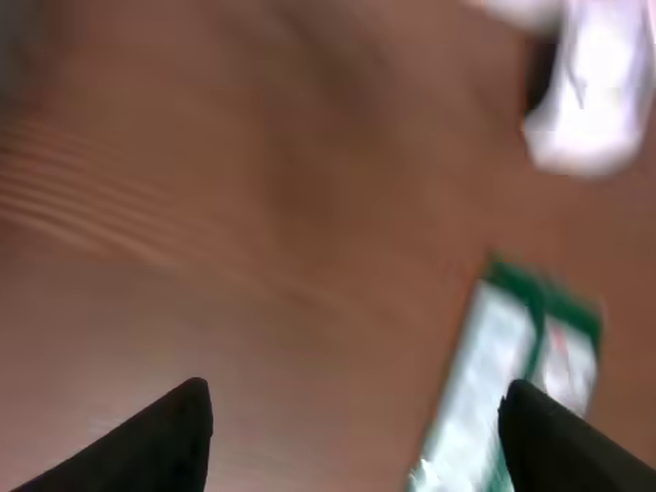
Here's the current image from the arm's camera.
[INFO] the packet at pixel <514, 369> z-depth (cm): 38.5
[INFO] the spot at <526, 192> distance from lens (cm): 43.3
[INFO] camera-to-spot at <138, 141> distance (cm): 36.3
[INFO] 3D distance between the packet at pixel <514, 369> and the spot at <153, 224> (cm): 32.9
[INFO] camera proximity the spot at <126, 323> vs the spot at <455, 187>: spot at <126, 323>
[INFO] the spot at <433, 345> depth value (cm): 38.7
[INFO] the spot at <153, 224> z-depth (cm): 35.5
